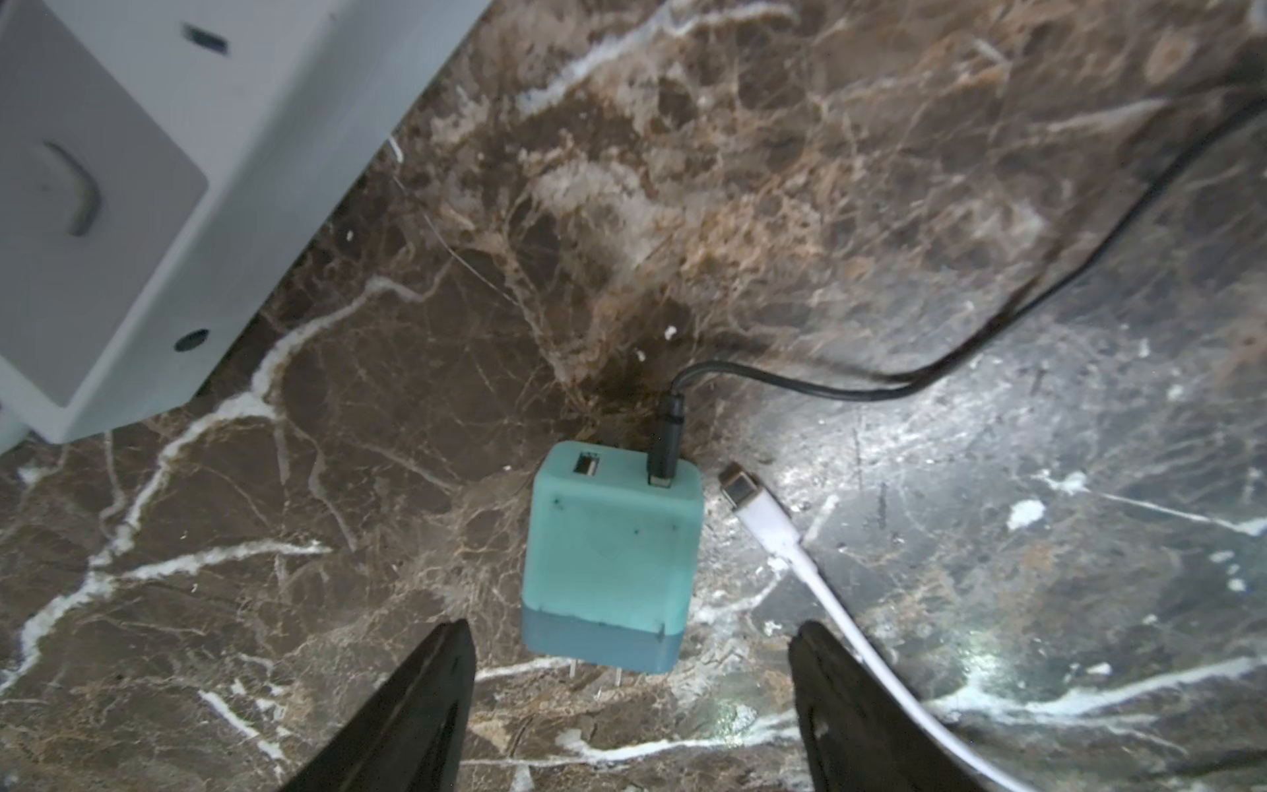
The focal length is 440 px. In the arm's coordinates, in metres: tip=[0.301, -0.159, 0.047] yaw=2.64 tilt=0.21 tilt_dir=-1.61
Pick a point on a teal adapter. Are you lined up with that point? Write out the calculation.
Teal adapter: at (612, 555)
Going straight down, the gripper lands at: (632, 608)
Offset right in the picture ≈ -0.004 m
Offset up in the picture ≈ 0.012 m
Picture right, in the arm's axes = (cos(yaw), sin(yaw)) = (cos(2.64), sin(2.64)) = (-0.877, 0.481)
Picture up, in the arm's axes = (-sin(yaw), cos(yaw)) = (-0.481, -0.877)
Move = offset right × picture right + offset up × picture up = -0.004 × (-0.877, 0.481) + 0.012 × (-0.481, -0.877) = (-0.002, -0.012) m
New position = tip + move = (0.301, -0.159) + (-0.002, -0.012) = (0.299, -0.171) m
Length of the move = √((-0.002)² + (-0.012)²) = 0.012 m
Lined up (within 0.02 m)? 0.012 < 0.02, so yes
